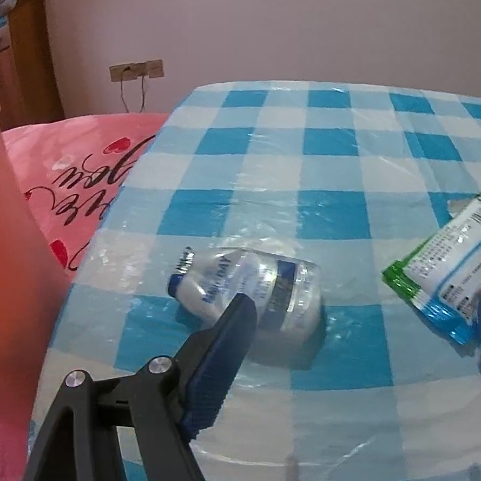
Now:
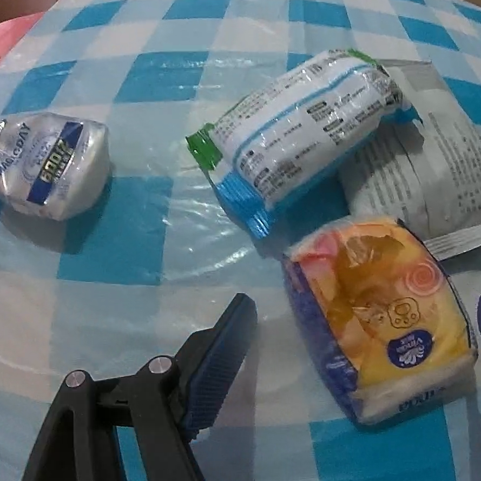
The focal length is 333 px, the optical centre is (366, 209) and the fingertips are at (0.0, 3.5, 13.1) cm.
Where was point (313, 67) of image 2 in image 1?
[474, 216]
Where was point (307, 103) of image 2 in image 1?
[480, 247]
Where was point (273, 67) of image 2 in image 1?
[424, 207]
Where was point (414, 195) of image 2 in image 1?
out of view
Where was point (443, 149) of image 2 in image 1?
out of view
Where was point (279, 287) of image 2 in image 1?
[477, 374]
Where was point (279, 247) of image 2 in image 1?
[472, 348]
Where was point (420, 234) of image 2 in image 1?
out of view
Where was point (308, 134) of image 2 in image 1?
out of view
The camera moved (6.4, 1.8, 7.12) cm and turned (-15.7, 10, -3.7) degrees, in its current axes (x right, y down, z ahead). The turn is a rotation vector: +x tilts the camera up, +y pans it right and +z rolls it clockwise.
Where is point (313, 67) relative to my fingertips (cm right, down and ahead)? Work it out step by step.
Match in image 1: (474, 216)
Lens distortion: too large to triangulate
Estimated depth ≈ 15.4 cm
Right of the camera ≈ -2.7 cm
Down from the camera ≈ -7.1 cm
Offset = (right, down, depth) - fingertips = (-2.7, -7.1, 15.4) - (0.0, 3.5, 13.1) = (-2.7, -10.6, 2.3) cm
Between the fingers? no
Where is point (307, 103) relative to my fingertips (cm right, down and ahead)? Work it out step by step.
Match in image 1: (480, 247)
Lens distortion: too large to triangulate
Estimated depth ≈ 14.3 cm
Right of the camera ≈ -2.7 cm
Down from the camera ≈ -4.7 cm
Offset = (right, down, depth) - fingertips = (-2.7, -4.7, 14.3) - (0.0, 3.5, 13.1) = (-2.7, -8.2, 1.2) cm
Between the fingers? no
